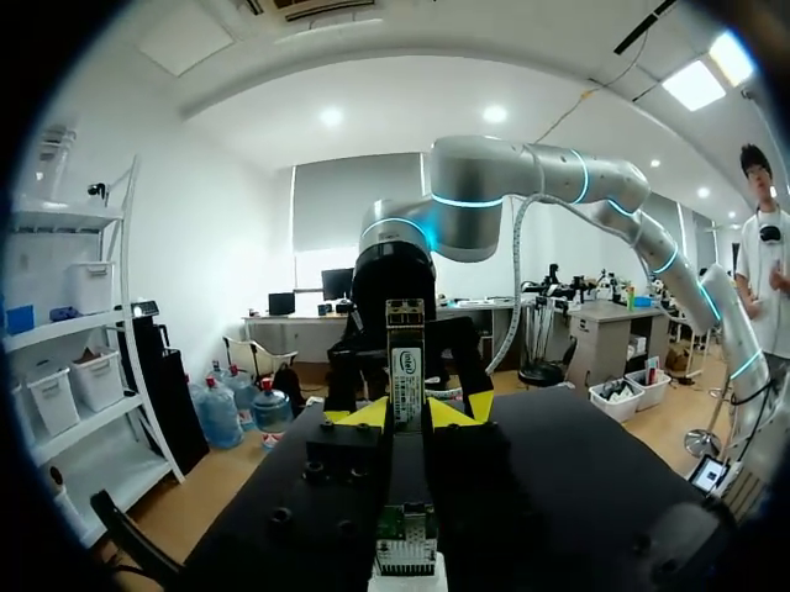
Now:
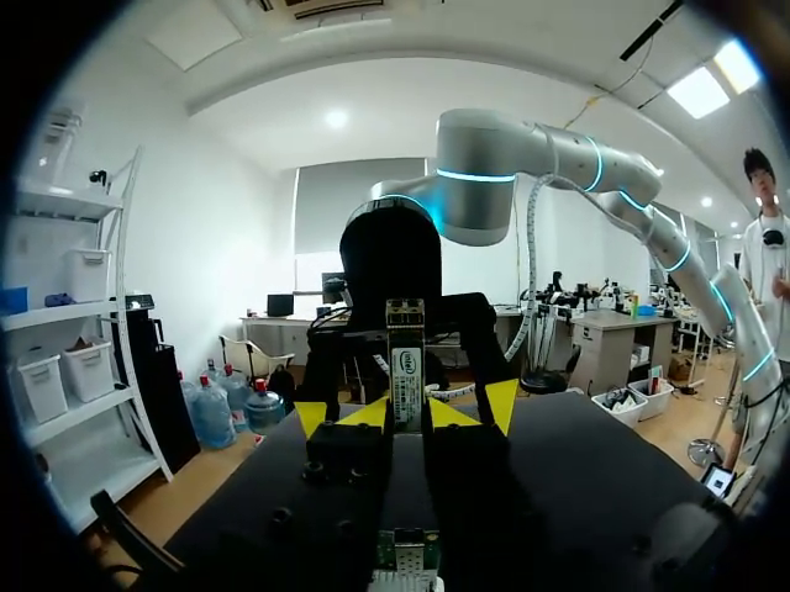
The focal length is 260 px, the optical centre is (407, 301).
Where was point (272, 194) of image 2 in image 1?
[269, 193]
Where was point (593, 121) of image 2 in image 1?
[588, 114]
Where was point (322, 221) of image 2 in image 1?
[321, 218]
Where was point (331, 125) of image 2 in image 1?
[326, 123]
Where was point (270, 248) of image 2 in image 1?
[270, 247]
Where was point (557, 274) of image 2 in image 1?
[553, 266]
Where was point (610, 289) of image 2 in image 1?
[607, 280]
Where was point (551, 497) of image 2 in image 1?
[539, 484]
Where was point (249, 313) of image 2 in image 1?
[251, 313]
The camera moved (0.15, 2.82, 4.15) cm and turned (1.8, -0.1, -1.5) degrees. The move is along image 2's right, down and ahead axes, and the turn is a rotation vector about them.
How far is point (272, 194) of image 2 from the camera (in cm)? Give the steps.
Same point in image 1: (269, 193)
Lens distortion: too large to triangulate
Estimated depth ~ 281.7 cm
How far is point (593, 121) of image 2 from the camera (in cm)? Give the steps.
Same point in image 1: (588, 114)
Lens distortion: too large to triangulate
Estimated depth ~ 149.6 cm
